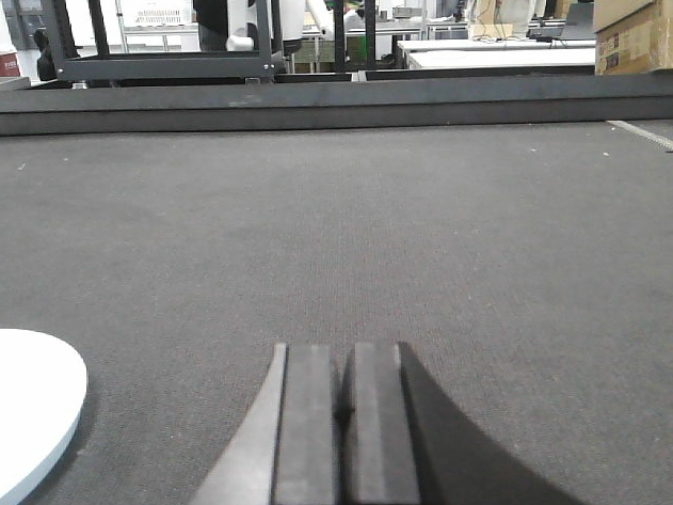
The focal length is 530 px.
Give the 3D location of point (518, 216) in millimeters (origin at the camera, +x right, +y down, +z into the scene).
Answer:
(196, -39, 564)

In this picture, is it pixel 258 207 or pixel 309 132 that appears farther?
pixel 309 132

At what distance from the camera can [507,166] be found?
722 mm

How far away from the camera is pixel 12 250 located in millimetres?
514

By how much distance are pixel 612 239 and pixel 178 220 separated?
17.44 inches

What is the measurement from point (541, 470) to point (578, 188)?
1.465ft

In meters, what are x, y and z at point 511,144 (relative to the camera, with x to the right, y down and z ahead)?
(0.274, -0.169, 0.819)

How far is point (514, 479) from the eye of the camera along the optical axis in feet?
0.234

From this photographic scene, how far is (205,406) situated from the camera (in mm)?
311

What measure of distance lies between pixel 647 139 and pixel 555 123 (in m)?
0.170

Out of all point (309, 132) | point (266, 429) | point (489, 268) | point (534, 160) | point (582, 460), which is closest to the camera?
point (266, 429)

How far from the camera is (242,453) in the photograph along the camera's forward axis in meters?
0.082

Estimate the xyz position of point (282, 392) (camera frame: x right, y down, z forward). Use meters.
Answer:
(-0.010, 0.025, 0.095)

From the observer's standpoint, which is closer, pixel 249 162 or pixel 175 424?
pixel 175 424

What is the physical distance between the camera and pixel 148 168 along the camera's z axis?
0.749 meters

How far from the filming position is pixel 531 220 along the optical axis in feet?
1.810

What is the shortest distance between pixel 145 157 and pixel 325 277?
1.560 ft

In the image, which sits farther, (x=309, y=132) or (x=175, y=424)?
(x=309, y=132)

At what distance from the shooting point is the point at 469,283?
43.5 centimetres

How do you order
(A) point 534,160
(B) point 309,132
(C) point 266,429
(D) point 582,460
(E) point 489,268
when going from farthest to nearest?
(B) point 309,132, (A) point 534,160, (E) point 489,268, (D) point 582,460, (C) point 266,429

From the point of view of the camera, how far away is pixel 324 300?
0.416 meters

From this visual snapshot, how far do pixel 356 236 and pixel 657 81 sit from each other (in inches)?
27.26

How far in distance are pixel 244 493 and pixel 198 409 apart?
0.824 feet
